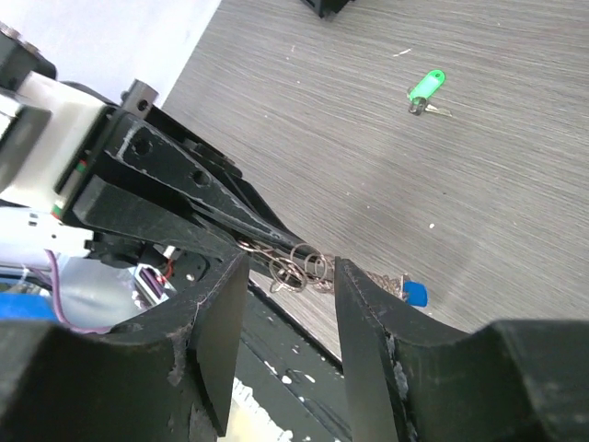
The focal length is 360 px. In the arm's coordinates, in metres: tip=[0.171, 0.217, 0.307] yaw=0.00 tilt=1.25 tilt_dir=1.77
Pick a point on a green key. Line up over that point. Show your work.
Green key: at (426, 87)
Spot straight below the gripper: (433, 309)
Offset right in the image ≈ 0.024 m
Offset up in the image ≈ 0.265 m
Image right, in the arm's axes = (cos(yaw), sin(yaw)) = (cos(0.00), sin(0.00)) = (1.000, 0.000)
Image up, in the arm's axes = (-sin(yaw), cos(yaw)) = (0.000, 1.000)
Move = offset right × image right + offset up × image up = 0.024 × (1.000, 0.000) + 0.265 × (0.000, 1.000) = (0.024, 0.265) m
New position = tip + move = (0.171, 0.217) + (0.024, 0.265) = (0.195, 0.482) m
Length of the move = √(0.024² + 0.265²) = 0.266 m
Lined up already (within 0.02 m)? 0.266 ≥ 0.02, so no
